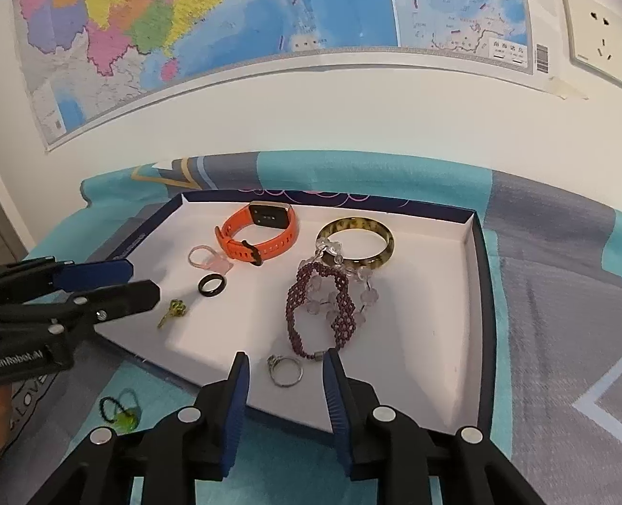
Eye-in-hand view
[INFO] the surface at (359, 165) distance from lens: 29.0 centimetres
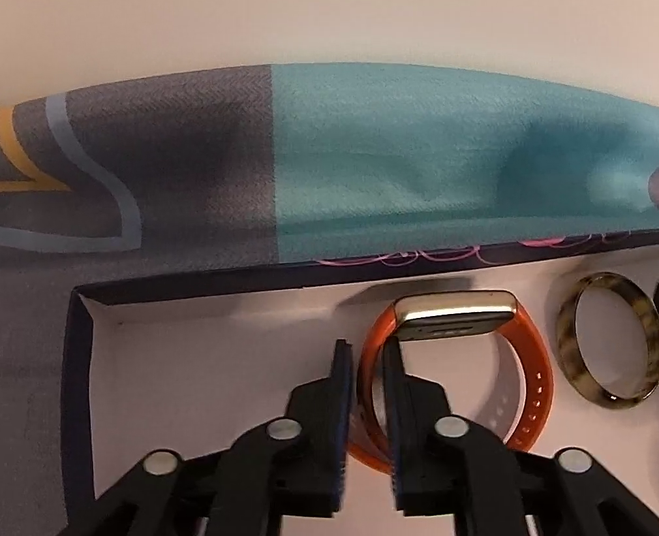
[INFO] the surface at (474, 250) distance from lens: 12.2 centimetres
